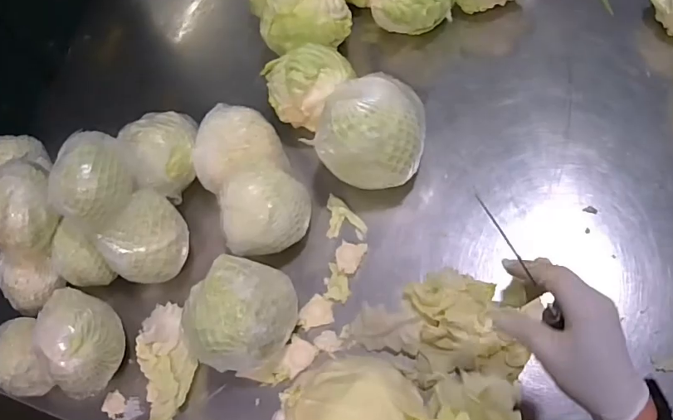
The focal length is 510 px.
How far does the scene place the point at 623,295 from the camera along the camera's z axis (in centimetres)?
54.0

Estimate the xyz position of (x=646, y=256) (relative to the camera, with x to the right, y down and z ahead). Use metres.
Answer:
(0.384, 0.060, 0.549)

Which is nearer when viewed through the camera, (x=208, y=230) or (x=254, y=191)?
(x=254, y=191)

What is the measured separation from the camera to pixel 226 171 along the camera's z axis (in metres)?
0.654

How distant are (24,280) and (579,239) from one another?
77.7cm

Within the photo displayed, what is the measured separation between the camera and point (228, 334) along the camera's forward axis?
0.526 meters

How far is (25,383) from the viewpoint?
60.7 centimetres

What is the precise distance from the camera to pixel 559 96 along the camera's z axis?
2.187 feet

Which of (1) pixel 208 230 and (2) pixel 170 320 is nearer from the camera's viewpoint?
(2) pixel 170 320

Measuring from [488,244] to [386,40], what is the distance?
1.265 ft

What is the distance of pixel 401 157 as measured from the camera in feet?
1.954

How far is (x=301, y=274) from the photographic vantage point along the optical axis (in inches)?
26.16

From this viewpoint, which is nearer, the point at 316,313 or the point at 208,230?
the point at 316,313

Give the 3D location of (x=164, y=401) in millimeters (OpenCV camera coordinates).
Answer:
(-225, 248, 602)

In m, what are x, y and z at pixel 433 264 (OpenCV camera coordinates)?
(0.118, 0.066, 0.611)

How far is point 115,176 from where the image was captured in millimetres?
593

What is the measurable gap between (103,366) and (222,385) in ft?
0.535

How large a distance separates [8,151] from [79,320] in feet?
1.282

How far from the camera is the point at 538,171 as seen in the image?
63.4 centimetres

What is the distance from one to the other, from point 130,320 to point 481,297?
515 millimetres

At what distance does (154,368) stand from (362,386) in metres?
0.423
